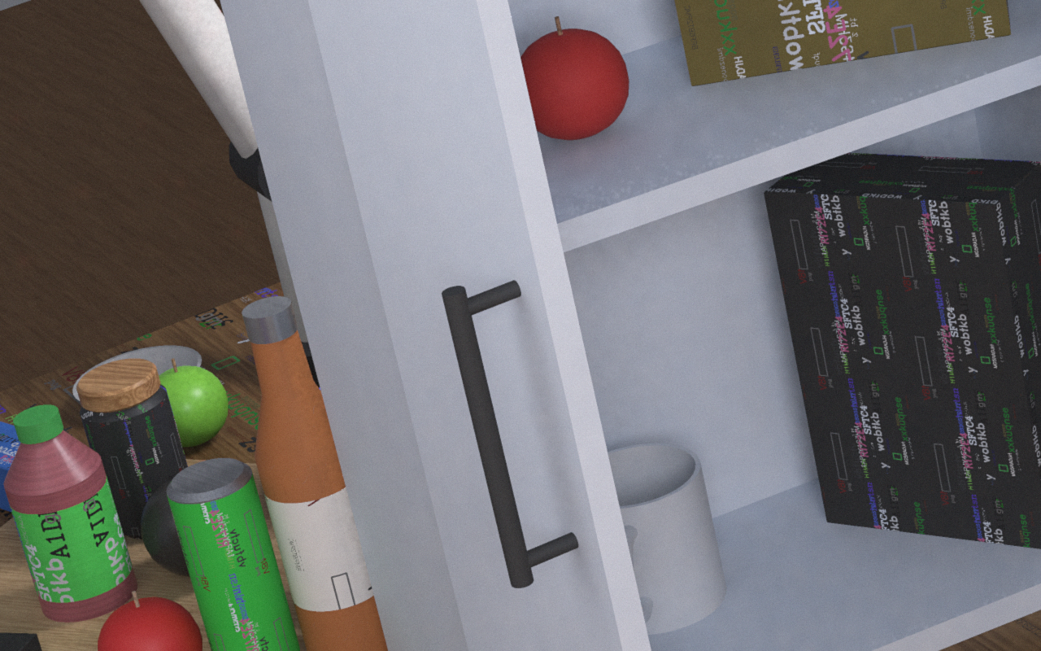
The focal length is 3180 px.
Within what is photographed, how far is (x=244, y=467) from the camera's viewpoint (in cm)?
192.2

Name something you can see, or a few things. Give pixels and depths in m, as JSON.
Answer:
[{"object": "jar", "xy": [131, 434], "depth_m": 2.133}, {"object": "bottle", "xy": [67, 521], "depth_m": 2.051}]

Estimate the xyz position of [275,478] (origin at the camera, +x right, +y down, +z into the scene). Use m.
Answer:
(-0.147, 0.091, 1.903)

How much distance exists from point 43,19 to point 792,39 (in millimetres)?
4969

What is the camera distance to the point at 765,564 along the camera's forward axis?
1.926 m

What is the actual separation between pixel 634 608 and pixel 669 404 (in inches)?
19.32

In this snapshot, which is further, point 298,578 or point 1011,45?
point 298,578

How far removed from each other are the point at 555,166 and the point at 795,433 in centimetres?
34.7

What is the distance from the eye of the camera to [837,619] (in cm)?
184.8

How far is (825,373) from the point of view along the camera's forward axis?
75.01 inches

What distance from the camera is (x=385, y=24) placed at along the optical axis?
1469 mm

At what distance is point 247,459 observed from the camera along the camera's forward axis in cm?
226.0

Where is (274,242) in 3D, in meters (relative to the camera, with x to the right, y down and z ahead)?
(-0.179, -0.061, 2.314)

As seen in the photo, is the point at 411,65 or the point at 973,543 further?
the point at 973,543

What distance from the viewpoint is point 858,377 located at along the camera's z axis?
189.2 centimetres

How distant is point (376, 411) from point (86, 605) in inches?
16.02

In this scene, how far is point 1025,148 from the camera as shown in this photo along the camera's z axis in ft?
6.316
